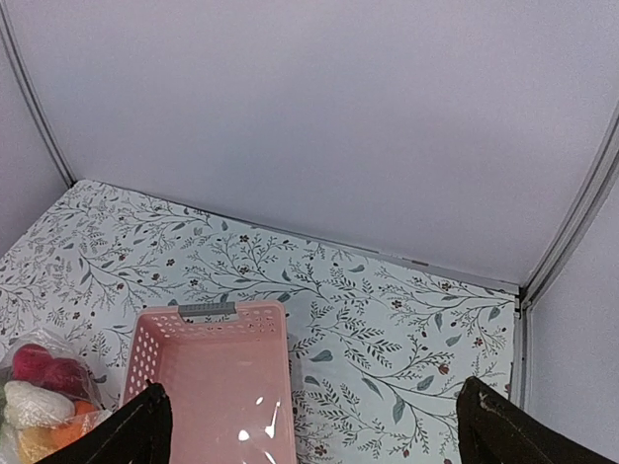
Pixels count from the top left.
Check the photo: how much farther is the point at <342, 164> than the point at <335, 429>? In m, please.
by 0.116 m
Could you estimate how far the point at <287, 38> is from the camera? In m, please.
That's 0.384 m.
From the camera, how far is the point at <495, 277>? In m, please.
The camera is 0.528 m from the point at <495, 277>.
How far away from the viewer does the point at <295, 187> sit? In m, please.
The depth is 0.559 m.
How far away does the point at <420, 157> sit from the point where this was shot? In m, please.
Somewhere near 0.435 m.
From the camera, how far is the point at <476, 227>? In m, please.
Close to 0.478 m.
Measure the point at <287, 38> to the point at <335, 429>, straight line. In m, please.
About 0.504 m, straight-line.
